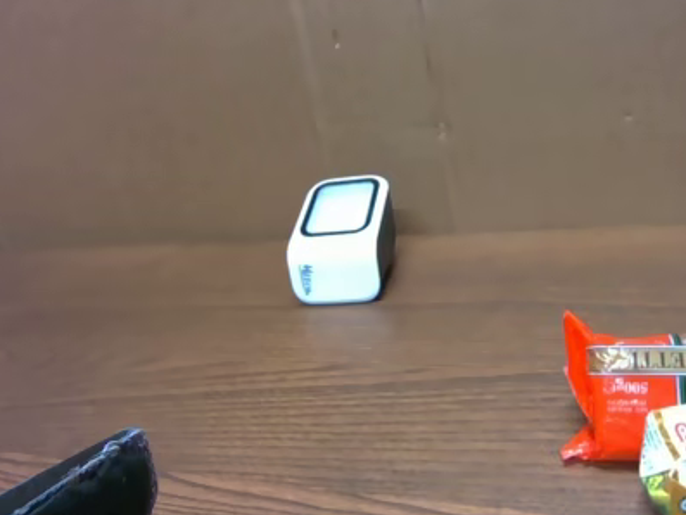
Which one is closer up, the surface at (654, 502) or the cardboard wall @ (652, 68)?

The surface at (654, 502).

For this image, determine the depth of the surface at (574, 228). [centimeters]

59.0 centimeters.

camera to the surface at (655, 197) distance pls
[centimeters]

54.1 centimeters.

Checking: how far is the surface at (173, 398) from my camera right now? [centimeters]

47.1 centimeters.

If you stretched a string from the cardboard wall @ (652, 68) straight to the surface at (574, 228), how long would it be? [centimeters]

18.1 centimeters.

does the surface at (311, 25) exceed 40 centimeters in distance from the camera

Yes.

